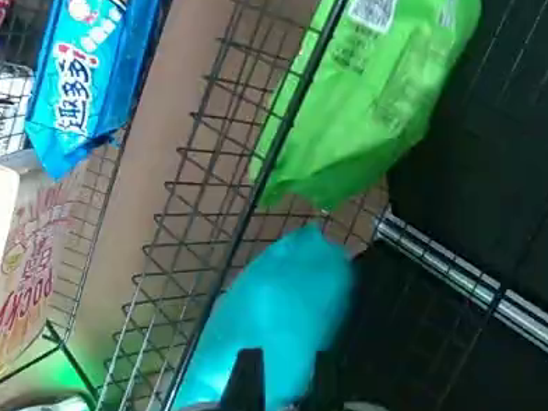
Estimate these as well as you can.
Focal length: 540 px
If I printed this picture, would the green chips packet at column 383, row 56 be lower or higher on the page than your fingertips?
higher
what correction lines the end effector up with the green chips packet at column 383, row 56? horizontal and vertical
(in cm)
2.9cm to the right and 9.4cm up
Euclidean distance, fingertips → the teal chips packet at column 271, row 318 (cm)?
about 6.9cm
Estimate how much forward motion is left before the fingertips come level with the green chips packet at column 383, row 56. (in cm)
about 3.9cm
